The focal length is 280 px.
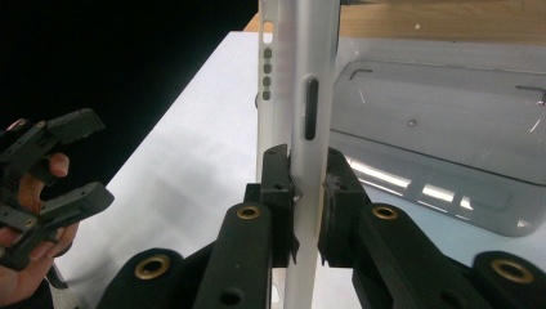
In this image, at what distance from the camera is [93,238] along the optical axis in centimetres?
42.1

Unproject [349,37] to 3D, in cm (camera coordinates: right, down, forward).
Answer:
(11.1, -16.7, 40.0)

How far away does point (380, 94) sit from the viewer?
1.072ft

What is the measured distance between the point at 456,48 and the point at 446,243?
22.2cm

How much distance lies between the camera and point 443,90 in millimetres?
295

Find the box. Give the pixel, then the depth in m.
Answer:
(451, 128), 0.271 m

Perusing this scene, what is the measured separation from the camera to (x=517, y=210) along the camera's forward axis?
21.5 cm

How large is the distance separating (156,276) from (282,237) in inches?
1.41

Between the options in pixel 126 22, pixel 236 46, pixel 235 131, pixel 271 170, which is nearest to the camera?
pixel 271 170

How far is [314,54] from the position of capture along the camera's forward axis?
0.071 metres

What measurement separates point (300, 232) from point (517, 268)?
2.03 inches

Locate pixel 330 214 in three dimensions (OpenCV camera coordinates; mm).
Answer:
(16, 17, 79)

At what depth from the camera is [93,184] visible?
7.71 inches

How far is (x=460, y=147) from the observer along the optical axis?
0.258 metres

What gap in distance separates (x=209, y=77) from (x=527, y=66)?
43.8 centimetres

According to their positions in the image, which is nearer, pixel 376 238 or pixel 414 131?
pixel 376 238

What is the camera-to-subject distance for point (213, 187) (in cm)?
36.8

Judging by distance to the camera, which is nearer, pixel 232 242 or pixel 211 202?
pixel 232 242
